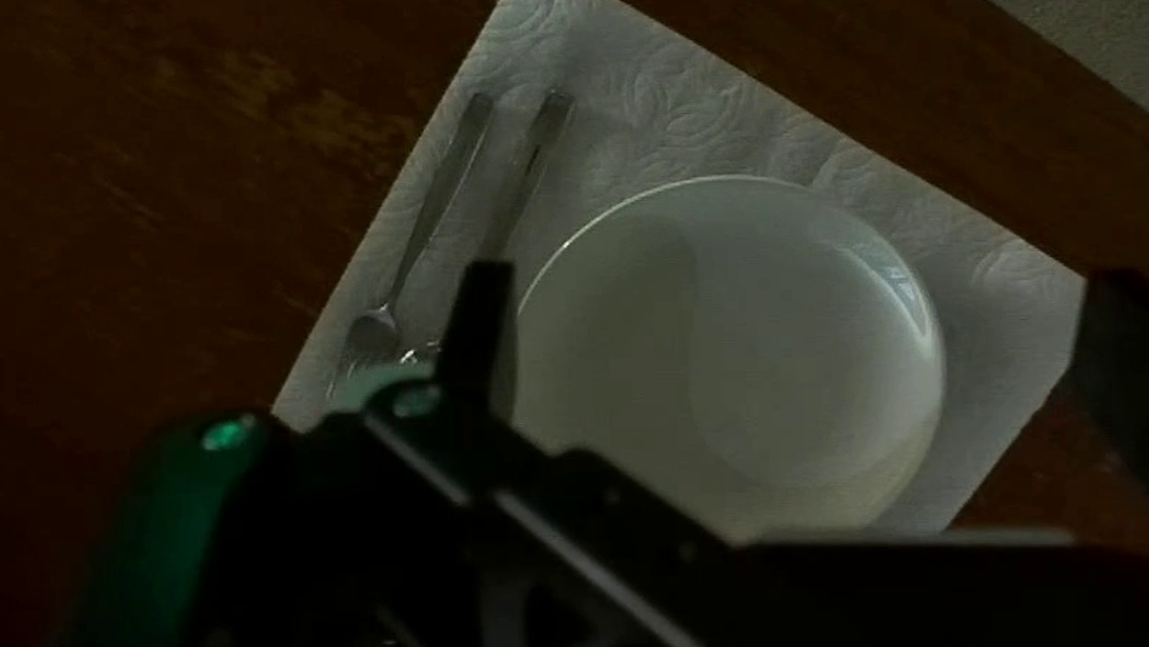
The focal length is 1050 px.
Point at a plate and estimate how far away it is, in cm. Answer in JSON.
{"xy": [737, 344], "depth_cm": 53.8}
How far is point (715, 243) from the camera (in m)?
0.518
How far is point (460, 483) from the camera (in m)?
0.098
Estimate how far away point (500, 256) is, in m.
0.524
